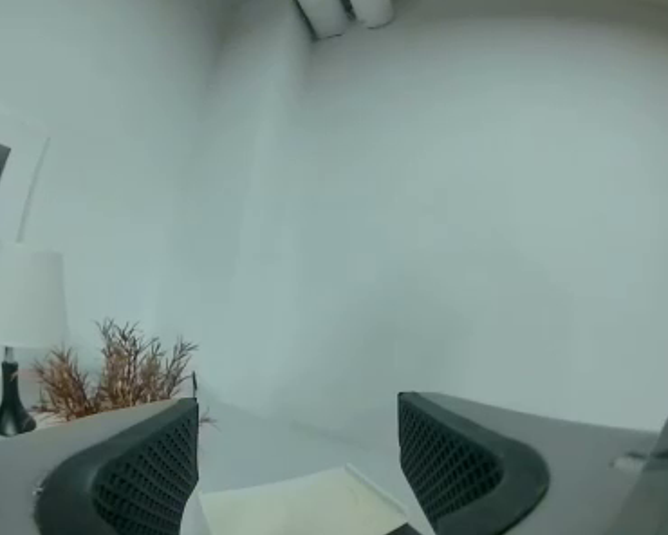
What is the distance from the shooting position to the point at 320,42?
1.032 meters

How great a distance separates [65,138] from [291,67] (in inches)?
33.52

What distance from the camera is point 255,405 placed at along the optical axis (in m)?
0.871

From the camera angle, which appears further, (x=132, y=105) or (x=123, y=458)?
(x=132, y=105)

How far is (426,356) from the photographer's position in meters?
0.768

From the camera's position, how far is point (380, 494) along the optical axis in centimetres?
33.1

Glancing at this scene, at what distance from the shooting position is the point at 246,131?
32.61 inches

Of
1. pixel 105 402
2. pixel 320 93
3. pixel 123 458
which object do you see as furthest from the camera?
pixel 320 93

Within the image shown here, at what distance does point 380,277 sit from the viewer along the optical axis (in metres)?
0.840

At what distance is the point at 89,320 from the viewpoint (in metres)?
0.628

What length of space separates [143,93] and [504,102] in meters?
1.242

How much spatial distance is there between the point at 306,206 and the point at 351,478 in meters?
0.803

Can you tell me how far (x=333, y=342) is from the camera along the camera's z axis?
86.0 cm

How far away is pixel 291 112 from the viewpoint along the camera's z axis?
37.27 inches

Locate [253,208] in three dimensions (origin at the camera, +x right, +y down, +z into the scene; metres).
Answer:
(-0.248, -0.184, 0.808)

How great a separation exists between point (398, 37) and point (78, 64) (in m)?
1.179

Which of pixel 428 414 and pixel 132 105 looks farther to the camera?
pixel 132 105

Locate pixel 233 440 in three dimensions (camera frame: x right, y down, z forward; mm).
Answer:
(-213, 393, 531)

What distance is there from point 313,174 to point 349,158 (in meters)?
0.143

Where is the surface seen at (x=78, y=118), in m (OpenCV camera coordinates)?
(-0.738, -0.441, 0.522)

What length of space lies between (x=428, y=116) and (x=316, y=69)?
548 mm

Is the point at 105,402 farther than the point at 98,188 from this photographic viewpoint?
No

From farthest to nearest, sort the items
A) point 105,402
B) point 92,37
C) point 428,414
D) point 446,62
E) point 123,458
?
point 446,62
point 92,37
point 105,402
point 428,414
point 123,458
